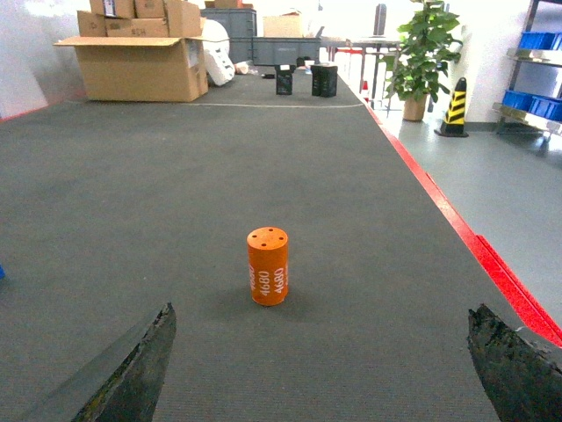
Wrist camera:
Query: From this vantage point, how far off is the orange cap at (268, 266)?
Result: roughly 37.5 cm
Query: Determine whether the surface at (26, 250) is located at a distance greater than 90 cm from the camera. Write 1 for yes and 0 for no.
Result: 0
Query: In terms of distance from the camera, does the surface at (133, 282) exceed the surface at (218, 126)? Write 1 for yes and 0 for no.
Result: 0
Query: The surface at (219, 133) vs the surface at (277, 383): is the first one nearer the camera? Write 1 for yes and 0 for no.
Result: 0
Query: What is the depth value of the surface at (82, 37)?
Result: roughly 138.8 cm
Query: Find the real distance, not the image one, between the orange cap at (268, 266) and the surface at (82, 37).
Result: roughly 150.1 cm
